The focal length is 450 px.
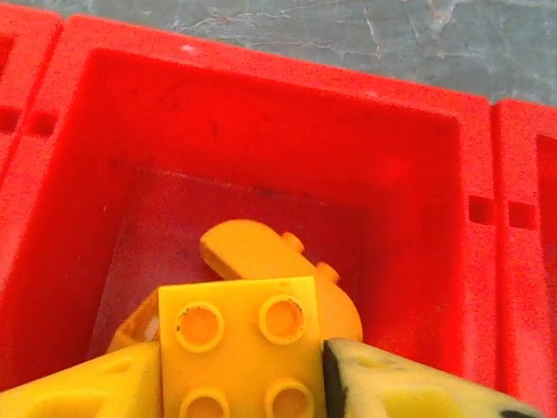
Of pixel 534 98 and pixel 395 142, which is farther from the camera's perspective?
pixel 534 98

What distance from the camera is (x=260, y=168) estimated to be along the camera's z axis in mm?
168

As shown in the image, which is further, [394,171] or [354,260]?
[354,260]

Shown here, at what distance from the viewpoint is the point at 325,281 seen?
0.149 m

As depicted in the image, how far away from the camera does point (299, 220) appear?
18.8 cm

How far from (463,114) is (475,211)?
27 mm

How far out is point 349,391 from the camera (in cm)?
7.4

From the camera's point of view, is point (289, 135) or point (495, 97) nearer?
point (289, 135)

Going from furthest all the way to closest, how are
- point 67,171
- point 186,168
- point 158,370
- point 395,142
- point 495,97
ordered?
1. point 495,97
2. point 186,168
3. point 395,142
4. point 67,171
5. point 158,370

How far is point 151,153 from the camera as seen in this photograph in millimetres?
168

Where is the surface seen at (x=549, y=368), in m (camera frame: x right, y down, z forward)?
(0.060, 0.035, 0.105)

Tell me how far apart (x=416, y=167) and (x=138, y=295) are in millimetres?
110

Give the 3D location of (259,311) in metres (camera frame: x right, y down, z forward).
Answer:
(-0.004, 0.019, 0.086)

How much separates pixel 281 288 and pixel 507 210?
6.4cm

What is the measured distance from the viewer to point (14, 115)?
0.107m

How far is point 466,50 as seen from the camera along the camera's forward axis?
0.767ft

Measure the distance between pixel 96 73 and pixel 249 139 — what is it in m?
0.052

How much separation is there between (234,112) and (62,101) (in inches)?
1.92

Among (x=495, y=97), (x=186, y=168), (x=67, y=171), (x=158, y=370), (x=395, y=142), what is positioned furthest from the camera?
(x=495, y=97)

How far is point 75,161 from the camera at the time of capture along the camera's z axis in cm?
11.9

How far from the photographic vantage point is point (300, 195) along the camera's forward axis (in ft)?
0.613

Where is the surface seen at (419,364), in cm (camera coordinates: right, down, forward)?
(2.4, 2.7, 8.0)

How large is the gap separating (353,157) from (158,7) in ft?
0.443
